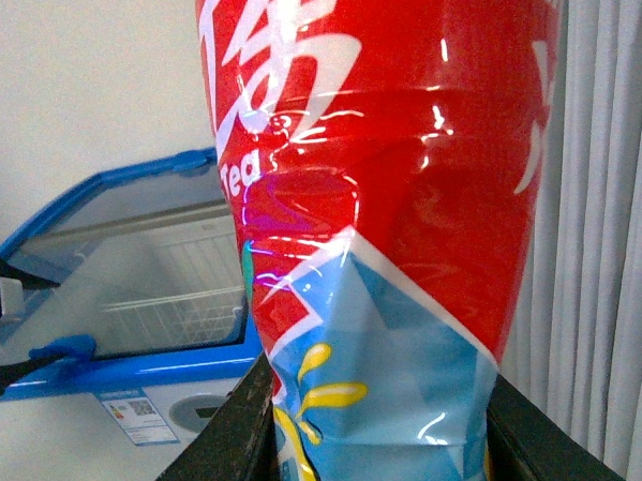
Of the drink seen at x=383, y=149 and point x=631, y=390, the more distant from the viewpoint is point x=631, y=390.
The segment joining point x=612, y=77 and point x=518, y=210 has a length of 15 inches.
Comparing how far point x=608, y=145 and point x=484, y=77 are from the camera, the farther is point x=608, y=145.
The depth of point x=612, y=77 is 14 inches.
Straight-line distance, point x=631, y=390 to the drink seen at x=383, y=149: 19 inches.
